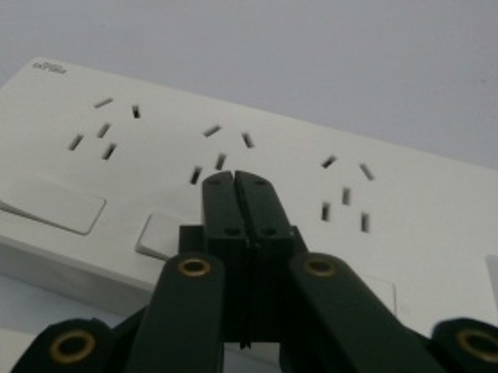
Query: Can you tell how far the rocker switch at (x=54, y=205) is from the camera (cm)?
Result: 11.7
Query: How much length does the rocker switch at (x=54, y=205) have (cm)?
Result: 2.9
